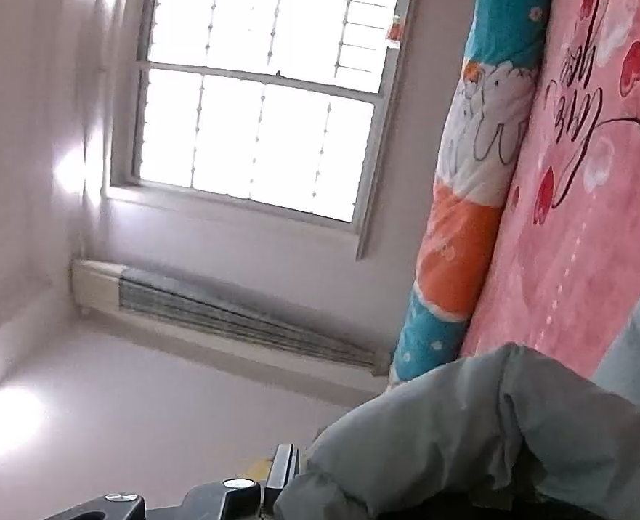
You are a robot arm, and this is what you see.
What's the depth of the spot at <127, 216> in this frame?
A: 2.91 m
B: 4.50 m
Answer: A
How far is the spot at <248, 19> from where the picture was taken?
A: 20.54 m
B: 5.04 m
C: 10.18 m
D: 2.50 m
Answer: D
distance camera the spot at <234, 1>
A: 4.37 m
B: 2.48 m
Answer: B
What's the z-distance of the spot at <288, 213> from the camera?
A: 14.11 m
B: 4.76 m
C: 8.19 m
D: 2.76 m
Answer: D
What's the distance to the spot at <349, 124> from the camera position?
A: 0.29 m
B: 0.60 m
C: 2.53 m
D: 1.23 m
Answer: C
